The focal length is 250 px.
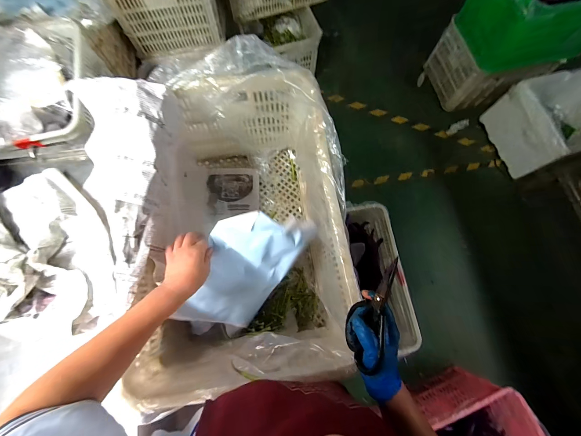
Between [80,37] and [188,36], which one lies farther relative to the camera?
[188,36]

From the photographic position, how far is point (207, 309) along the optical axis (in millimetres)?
544

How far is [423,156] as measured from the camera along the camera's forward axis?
1.584 metres

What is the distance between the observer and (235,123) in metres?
0.688

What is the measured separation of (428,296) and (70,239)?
1606 millimetres

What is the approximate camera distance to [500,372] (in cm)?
129.0

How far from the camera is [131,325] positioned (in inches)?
14.20

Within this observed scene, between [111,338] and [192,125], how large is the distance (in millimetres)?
515

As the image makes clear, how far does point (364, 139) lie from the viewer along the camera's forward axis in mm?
1829

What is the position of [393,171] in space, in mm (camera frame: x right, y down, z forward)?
(695, -317, 1720)

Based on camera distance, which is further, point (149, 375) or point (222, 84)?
point (222, 84)

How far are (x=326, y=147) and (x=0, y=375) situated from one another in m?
0.779

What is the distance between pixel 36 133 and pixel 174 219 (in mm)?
550

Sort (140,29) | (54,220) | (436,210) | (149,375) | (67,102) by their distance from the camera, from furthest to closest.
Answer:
(436,210) → (140,29) → (67,102) → (54,220) → (149,375)

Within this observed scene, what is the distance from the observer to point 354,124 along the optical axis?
72.77 inches

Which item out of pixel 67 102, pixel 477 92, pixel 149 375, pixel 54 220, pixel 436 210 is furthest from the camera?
pixel 477 92

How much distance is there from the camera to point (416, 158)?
5.202ft

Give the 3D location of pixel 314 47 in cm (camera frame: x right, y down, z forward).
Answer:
(14.1, -98.4, 146.7)

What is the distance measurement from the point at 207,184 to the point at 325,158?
1.506ft

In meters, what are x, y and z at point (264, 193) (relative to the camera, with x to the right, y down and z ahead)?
(-0.082, -0.078, 0.814)

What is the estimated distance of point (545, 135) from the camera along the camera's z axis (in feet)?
4.131

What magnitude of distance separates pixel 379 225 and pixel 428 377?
0.715 meters

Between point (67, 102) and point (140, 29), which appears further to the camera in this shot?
point (140, 29)
